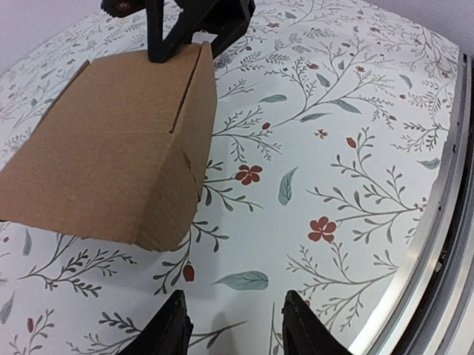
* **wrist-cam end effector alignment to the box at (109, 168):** Left: 2.3 inches, up: 1.7 inches
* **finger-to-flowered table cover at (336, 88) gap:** 8.4 inches
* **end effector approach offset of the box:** 1.5 inches
